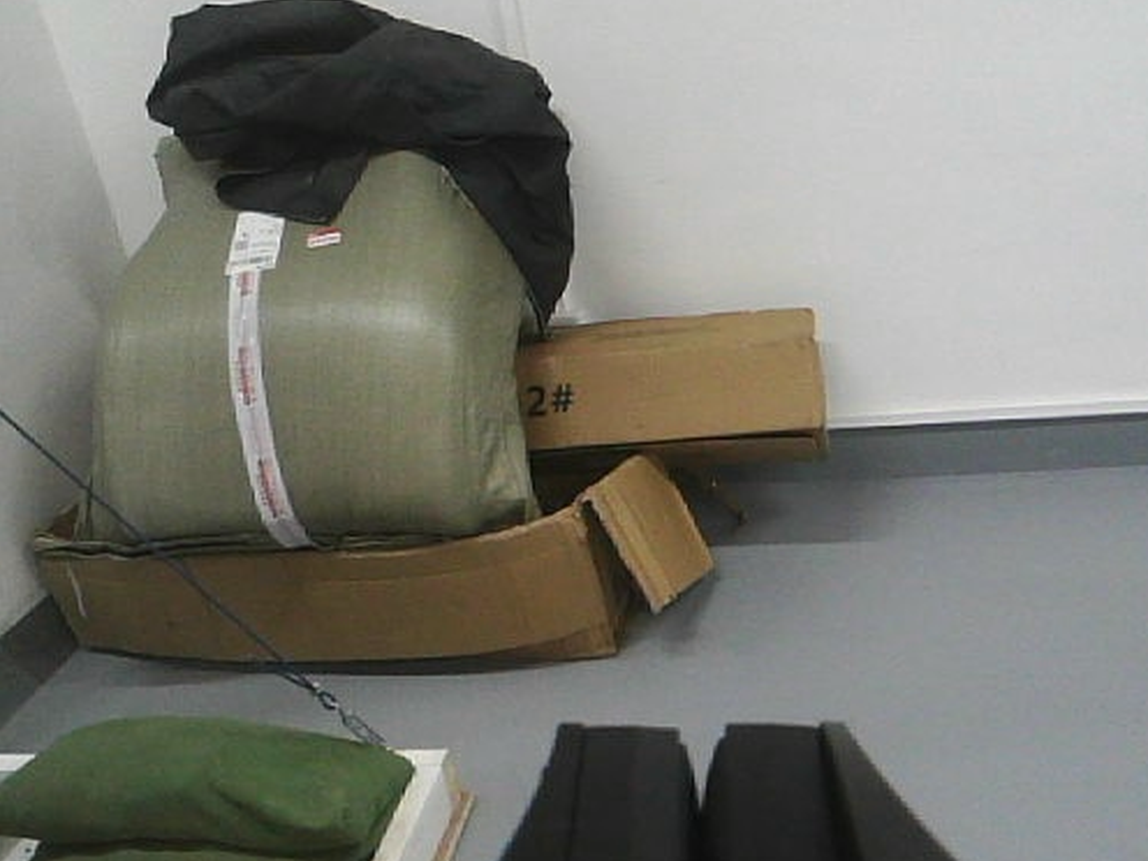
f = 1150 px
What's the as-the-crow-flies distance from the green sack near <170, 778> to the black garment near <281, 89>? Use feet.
~3.1 feet
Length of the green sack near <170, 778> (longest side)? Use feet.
~1.5 feet
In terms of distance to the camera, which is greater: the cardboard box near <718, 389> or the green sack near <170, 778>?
The cardboard box
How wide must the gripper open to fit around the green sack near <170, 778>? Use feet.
~0.5 feet
